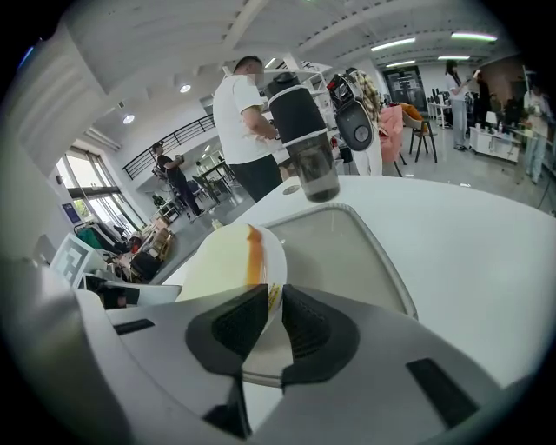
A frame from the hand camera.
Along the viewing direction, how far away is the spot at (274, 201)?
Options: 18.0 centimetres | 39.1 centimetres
39.1 centimetres

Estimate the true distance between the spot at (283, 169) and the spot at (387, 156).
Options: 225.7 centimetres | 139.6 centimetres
139.6 centimetres

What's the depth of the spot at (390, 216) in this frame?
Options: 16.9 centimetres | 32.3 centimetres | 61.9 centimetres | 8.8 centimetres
16.9 centimetres

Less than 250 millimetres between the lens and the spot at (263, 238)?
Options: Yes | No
Yes

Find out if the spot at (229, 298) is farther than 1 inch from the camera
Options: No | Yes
Yes

